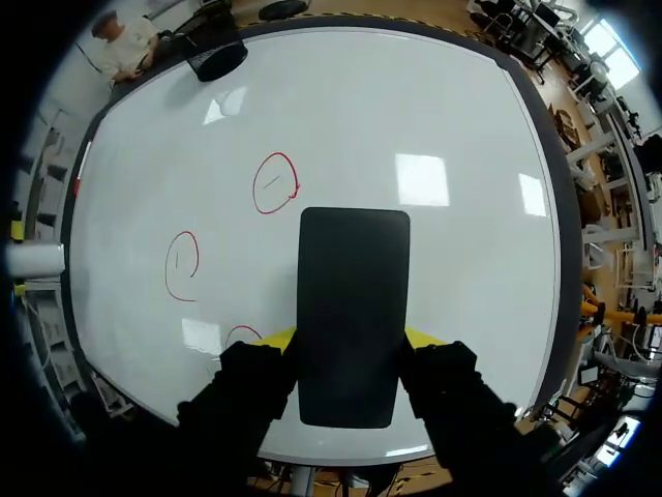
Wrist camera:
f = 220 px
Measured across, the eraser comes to 0.049 meters.
